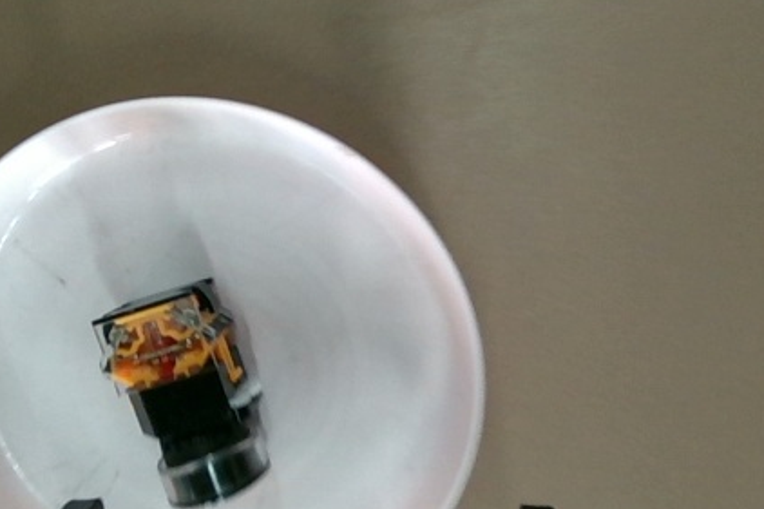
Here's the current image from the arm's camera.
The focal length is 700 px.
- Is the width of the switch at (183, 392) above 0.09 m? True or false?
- False
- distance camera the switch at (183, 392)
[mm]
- Approximately 212 mm
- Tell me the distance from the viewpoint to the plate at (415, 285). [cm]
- Approximately 22.6 cm
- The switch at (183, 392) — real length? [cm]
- Approximately 6.5 cm
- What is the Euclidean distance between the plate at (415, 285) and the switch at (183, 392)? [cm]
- Approximately 7.9 cm
